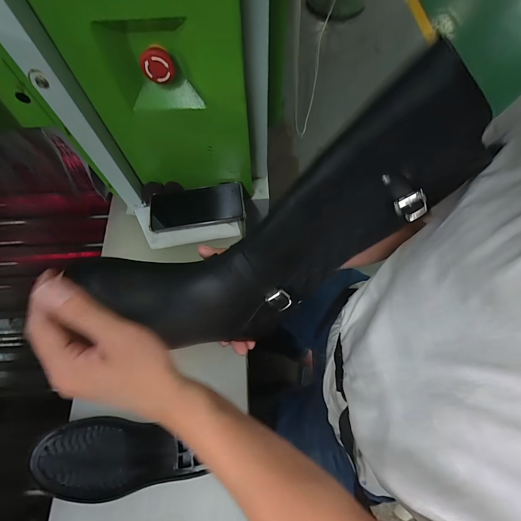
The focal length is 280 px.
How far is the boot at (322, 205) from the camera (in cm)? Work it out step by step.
Endpoints: (125, 318), (486, 95)
True size ~ 39.6 cm
Apparent size = sqrt((486 - 125)**2 + (318 - 95)**2) = 424 px
Depth = focal length * true size / apparent size = 280 * 39.6 / 424 = 26.2 cm
